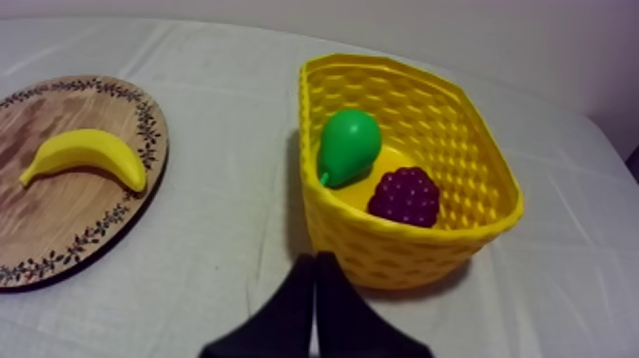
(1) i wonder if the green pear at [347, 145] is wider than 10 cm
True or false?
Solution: False.
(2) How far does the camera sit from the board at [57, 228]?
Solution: 25.5 cm or so.
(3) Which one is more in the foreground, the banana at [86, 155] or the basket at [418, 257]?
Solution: The basket sits closer.
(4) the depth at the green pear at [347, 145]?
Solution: Around 34.8 cm.
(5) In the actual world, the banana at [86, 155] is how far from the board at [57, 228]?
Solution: My estimate is 7.6 cm.
